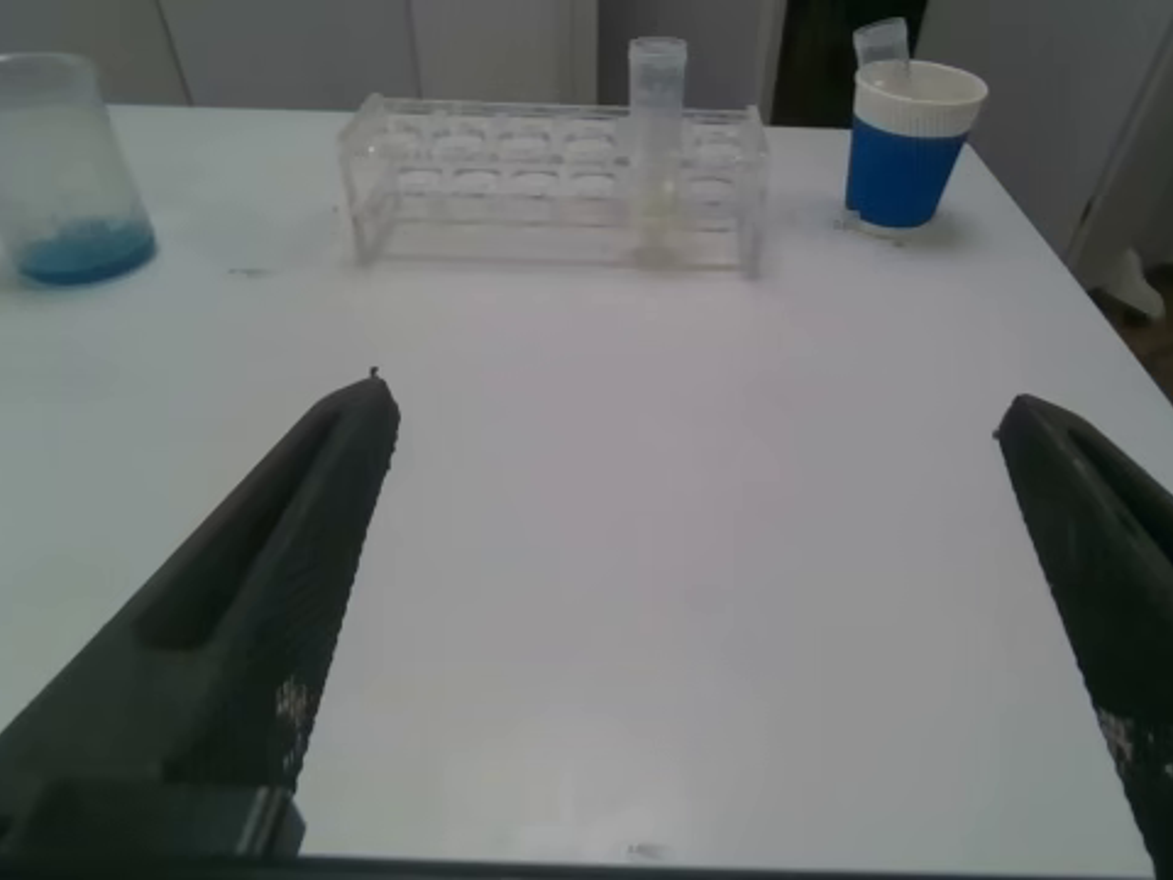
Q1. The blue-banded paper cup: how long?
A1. 104 millimetres

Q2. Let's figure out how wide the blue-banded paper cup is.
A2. 64 millimetres

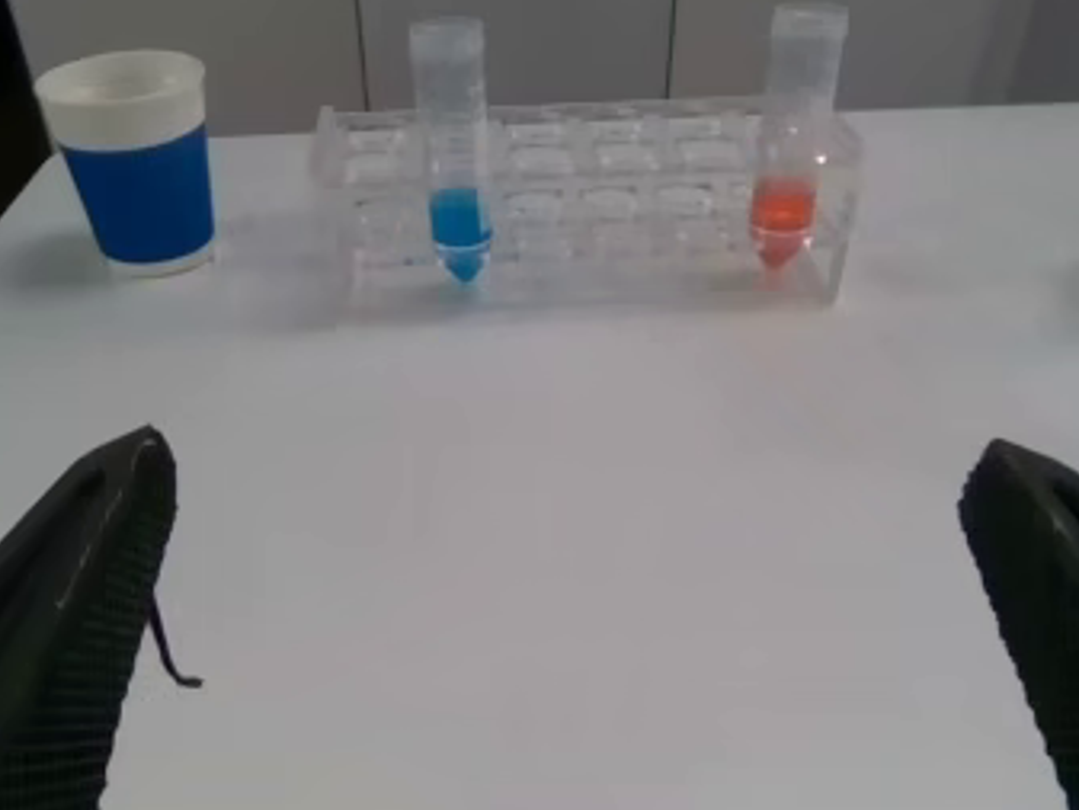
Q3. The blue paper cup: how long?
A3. 108 millimetres

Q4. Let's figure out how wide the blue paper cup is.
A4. 63 millimetres

